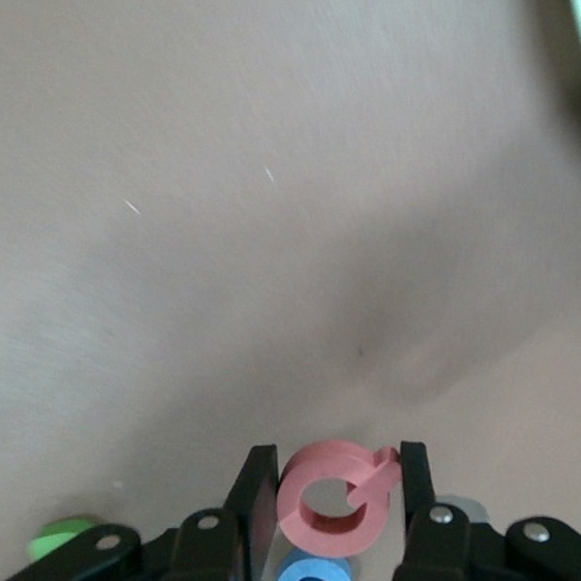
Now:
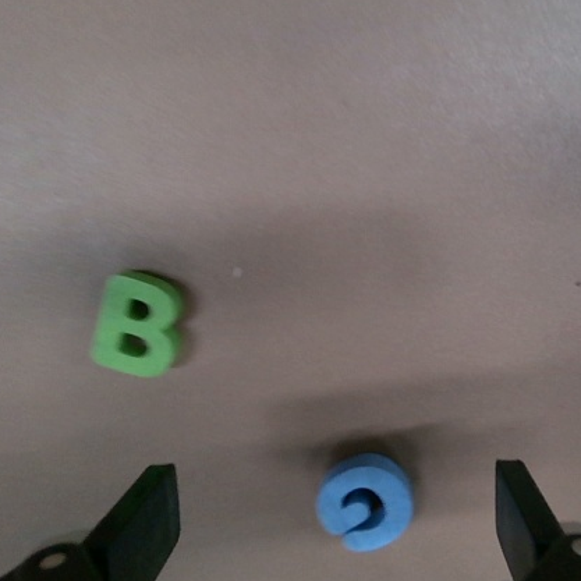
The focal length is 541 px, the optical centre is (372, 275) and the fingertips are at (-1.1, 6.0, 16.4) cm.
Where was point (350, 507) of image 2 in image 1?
out of view
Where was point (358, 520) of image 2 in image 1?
out of view
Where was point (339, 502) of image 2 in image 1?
out of view
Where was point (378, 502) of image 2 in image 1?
out of view
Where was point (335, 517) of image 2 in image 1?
out of view
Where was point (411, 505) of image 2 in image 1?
[348, 575]
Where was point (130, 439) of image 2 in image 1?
out of view
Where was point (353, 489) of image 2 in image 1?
[302, 578]
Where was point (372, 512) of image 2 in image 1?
out of view
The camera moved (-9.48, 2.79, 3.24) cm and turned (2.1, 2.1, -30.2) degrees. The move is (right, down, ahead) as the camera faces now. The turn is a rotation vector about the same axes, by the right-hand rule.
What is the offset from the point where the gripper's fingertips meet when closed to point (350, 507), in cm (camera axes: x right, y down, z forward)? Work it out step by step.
Match in image 1: out of view, so can't triangulate
Depth by eye ~ 18.1 cm
Right of the camera = (x - centre x) * depth / focal length = (350 - 372) * 18.1 / 541 = -0.7 cm
Down from the camera = (y - centre y) * depth / focal length = (507 - 275) * 18.1 / 541 = 7.8 cm
Offset = (right, down, depth) - fingertips = (-0.7, 7.8, 18.1) - (-1.1, 6.0, 16.4) = (0.4, 1.8, 1.7) cm
If I closed now, would that point be between the fingertips? no
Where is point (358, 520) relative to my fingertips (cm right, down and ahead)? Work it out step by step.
Match in image 1: out of view, so can't triangulate
Depth by eye ~ 18.2 cm
Right of the camera = (x - centre x) * depth / focal length = (358 - 372) * 18.2 / 541 = -0.5 cm
Down from the camera = (y - centre y) * depth / focal length = (520 - 275) * 18.2 / 541 = 8.2 cm
Offset = (right, down, depth) - fingertips = (-0.5, 8.2, 18.2) - (-1.1, 6.0, 16.4) = (0.6, 2.2, 1.8) cm
If I closed now, would that point be between the fingertips? no
